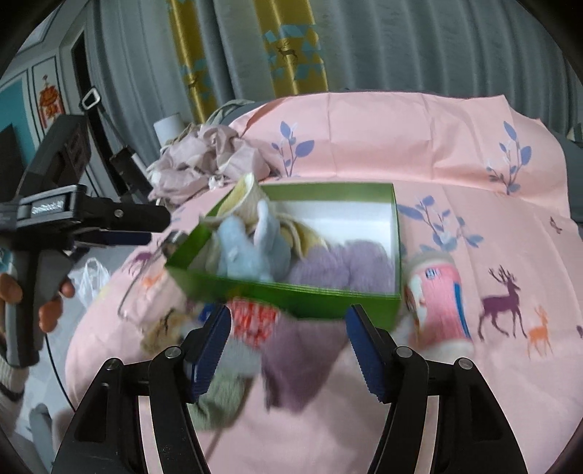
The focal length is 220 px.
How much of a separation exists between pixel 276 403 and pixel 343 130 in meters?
0.531

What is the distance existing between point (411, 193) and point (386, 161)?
0.128m

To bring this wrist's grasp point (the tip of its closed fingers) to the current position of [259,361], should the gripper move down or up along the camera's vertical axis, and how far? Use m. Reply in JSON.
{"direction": "down", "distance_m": 0.058}

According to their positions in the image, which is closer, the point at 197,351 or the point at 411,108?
the point at 197,351

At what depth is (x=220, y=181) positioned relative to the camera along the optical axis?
1.791 ft

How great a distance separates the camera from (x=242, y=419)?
6.27 inches

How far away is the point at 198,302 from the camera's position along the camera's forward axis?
0.285 metres

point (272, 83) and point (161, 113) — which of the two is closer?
point (272, 83)

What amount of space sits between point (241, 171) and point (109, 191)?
87.84 inches

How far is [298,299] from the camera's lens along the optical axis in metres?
0.194

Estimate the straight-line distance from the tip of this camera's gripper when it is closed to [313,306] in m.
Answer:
0.071

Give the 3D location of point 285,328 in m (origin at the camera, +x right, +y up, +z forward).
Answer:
(-0.003, -0.068, 0.185)

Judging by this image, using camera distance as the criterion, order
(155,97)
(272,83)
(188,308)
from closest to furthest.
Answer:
(188,308) < (272,83) < (155,97)

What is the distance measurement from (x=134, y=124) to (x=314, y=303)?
1.663 meters

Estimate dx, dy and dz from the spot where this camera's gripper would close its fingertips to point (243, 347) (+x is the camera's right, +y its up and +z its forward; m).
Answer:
(-0.041, -0.049, 0.053)

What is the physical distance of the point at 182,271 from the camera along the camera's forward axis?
0.773ft

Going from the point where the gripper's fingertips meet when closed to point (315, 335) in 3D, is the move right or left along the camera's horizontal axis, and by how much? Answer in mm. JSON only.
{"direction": "right", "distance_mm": 21}

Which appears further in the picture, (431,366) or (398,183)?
(398,183)

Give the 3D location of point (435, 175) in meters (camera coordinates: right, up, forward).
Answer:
(0.346, 0.176, 0.429)

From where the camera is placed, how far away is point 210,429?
0.137m

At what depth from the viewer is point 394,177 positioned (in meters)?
0.472

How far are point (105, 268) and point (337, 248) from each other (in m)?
0.833

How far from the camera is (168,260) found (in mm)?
258

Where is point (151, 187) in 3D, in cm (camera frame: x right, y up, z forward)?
(-82.2, 37.1, 112.6)

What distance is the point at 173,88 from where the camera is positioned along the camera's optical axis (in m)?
0.894

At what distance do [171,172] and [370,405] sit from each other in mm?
618

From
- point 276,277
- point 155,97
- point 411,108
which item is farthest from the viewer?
point 155,97
